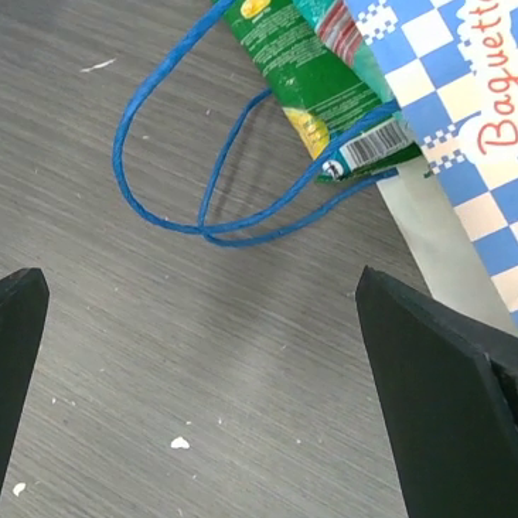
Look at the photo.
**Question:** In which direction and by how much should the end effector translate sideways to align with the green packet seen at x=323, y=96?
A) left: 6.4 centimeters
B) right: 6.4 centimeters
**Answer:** B

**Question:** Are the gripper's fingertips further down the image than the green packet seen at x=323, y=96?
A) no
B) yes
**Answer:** B

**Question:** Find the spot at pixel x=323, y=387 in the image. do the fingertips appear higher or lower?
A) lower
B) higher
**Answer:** B

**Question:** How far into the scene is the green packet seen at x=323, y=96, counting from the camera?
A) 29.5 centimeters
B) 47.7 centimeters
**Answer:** A

